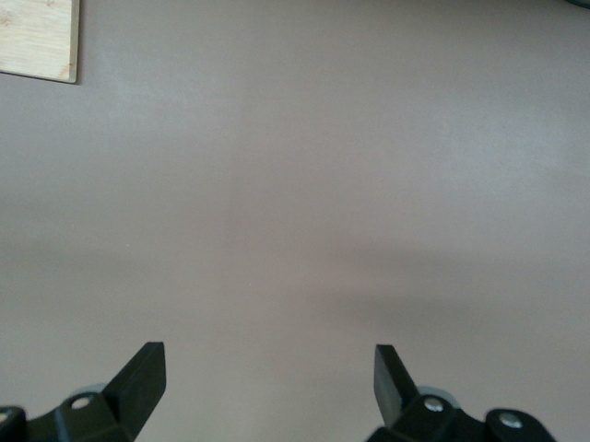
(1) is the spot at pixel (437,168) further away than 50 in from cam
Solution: No.
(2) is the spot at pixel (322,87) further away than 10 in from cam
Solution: Yes.
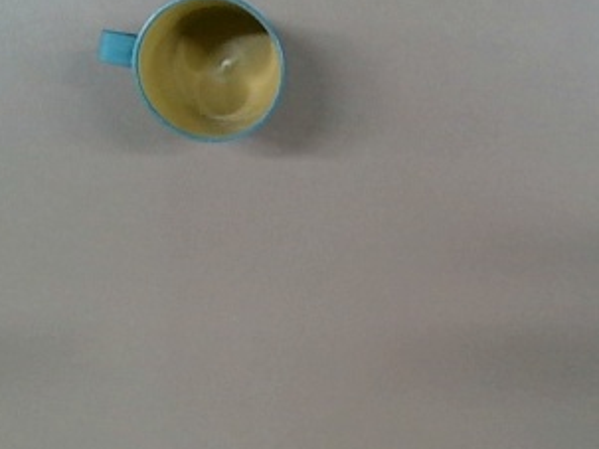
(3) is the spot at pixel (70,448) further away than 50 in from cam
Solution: No.
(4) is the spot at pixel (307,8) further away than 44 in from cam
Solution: No.
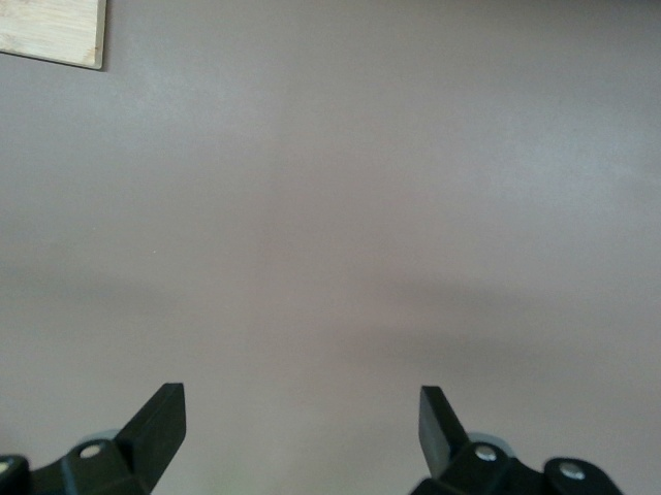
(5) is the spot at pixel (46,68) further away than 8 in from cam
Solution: Yes.
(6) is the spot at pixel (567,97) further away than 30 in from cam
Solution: No.
